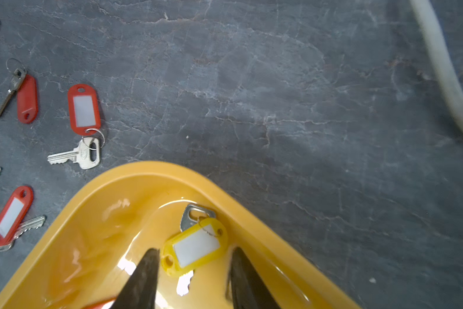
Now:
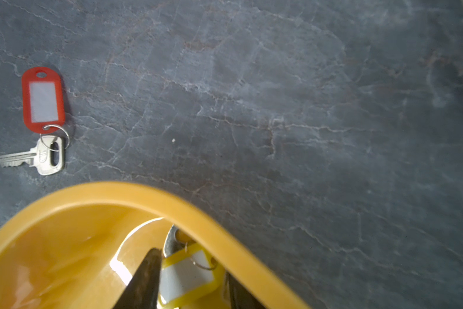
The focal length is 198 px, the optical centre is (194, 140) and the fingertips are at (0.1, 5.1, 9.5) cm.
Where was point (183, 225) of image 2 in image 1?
[202, 190]
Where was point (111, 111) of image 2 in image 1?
[137, 116]
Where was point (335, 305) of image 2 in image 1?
[322, 262]
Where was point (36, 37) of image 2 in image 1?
[75, 60]
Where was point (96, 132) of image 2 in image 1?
[125, 133]
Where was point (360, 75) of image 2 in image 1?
[336, 77]
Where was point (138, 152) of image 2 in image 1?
[159, 147]
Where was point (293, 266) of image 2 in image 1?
[287, 233]
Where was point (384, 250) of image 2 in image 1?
[360, 216]
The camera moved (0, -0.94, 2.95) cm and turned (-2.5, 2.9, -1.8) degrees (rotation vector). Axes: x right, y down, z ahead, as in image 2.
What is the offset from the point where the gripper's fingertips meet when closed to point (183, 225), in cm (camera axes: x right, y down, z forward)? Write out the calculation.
Match in image 1: (202, 190)
Lens distortion: small
Corrected for the turn = (202, 190) rotated by (2.5, -2.9, 1.8) degrees = (191, 181)
Disparity in y = 181 - 225 = -44 px
Pixels from centre = 181 - 140 = 41 px
Depth = (focal length * move down - pixels from centre * move ahead) / disparity = (198 * (-0.94) - 41 * 2.95) / (-44) = (-186.12 - 120.95) / (-44) = -307.07 / (-44) = 7.0 cm
Right of the camera: about -0.4 cm
Down from the camera: about 2.8 cm
From the fingertips = (right, down, depth) - fingertips = (-0.4, 2.8, 7.0) - (0.1, 5.1, 9.5) = (-0.5, -2.3, -2.5) cm
Between the fingers? no
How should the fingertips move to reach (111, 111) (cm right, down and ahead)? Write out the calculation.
Match in image 1: (137, 116)
Lens distortion: small, but non-square pixels can throw off triangulation
Estimated depth: about 13.3 cm
Right of the camera: about -5.6 cm
Down from the camera: about -1.8 cm
From the fingertips = (right, down, depth) - fingertips = (-5.6, -1.8, 13.3) - (0.1, 5.1, 9.5) = (-5.7, -6.9, 3.8) cm
Between the fingers? no
